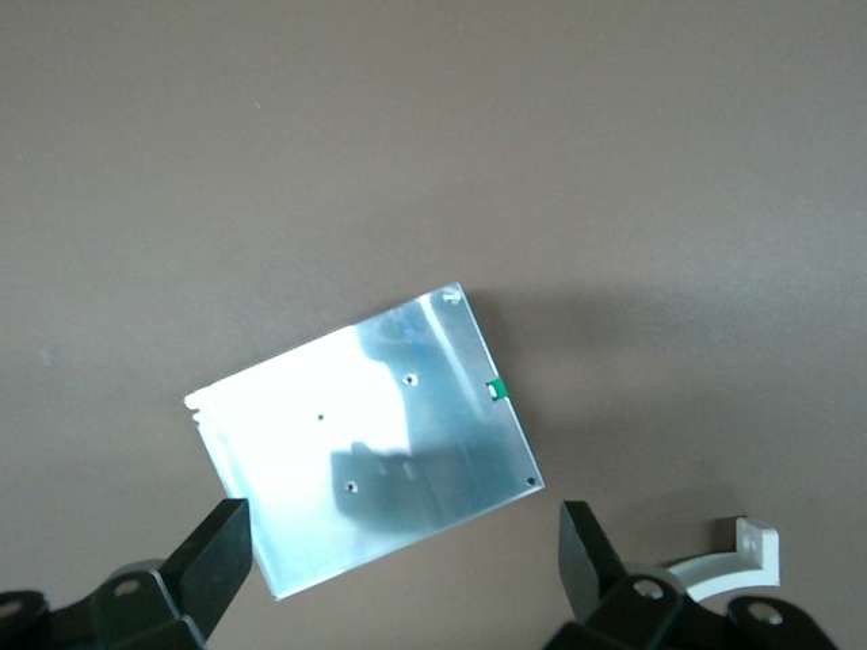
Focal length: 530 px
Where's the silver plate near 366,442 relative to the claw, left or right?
Left.
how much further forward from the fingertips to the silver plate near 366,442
Approx. 6.5 centimeters.
